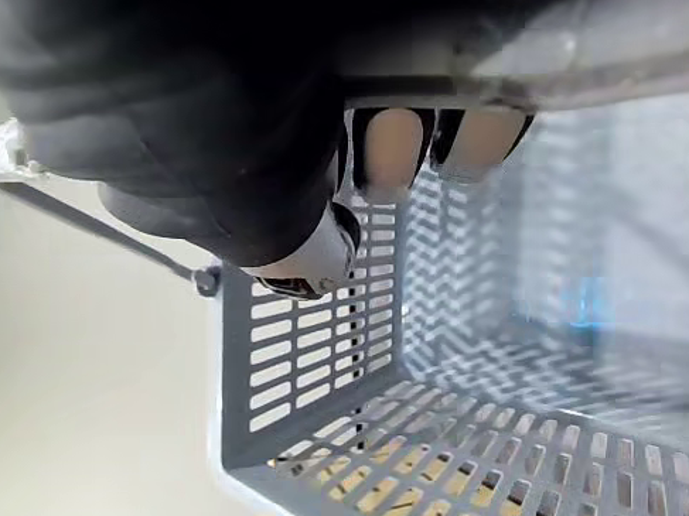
Measured in 3D, the distance from the surface at (252, 465) to the surface at (668, 129) is 316 mm.
The estimated depth of the surface at (126, 173) from the camera is 59 mm.
The z-distance from the camera to the surface at (577, 135) is 288 mm.
The distance between the lens and the surface at (238, 178) is 64 mm.
From the lens, the surface at (610, 462) is about 247 mm away.
The z-distance from the camera to the surface at (668, 129) is 262 mm.
